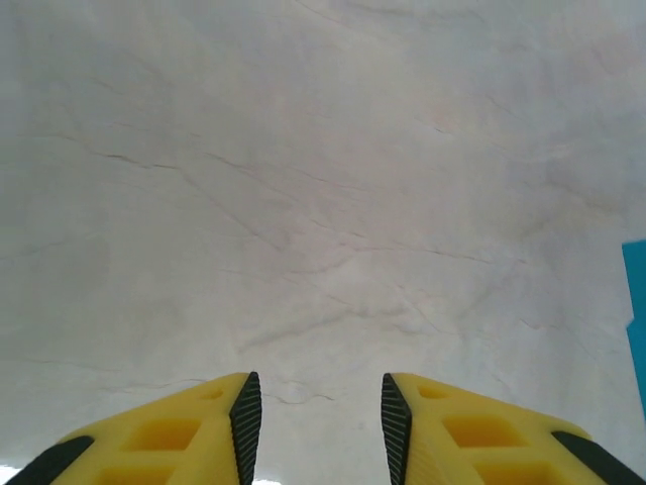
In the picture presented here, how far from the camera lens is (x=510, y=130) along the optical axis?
0.305 metres

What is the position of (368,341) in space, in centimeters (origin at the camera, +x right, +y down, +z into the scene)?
(2.9, 5.5, 22.3)

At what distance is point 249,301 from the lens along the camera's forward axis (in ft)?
0.611

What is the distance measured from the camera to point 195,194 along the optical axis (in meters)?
0.175

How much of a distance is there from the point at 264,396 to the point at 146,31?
17.1cm

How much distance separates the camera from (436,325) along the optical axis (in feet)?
0.826

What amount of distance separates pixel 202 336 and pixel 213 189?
66mm

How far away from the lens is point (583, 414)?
0.346 meters

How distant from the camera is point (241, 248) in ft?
0.608

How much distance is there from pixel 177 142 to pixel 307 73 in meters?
0.081

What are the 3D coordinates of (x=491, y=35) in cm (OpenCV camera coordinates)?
(13.2, -15.8, 29.8)

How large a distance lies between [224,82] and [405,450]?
17.0 cm

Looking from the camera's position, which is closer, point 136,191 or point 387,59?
point 136,191

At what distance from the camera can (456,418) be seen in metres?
0.069

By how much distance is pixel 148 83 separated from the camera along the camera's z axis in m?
0.166

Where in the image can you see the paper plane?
(636, 304)

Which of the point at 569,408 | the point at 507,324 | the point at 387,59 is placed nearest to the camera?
the point at 387,59

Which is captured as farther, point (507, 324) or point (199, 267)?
point (507, 324)
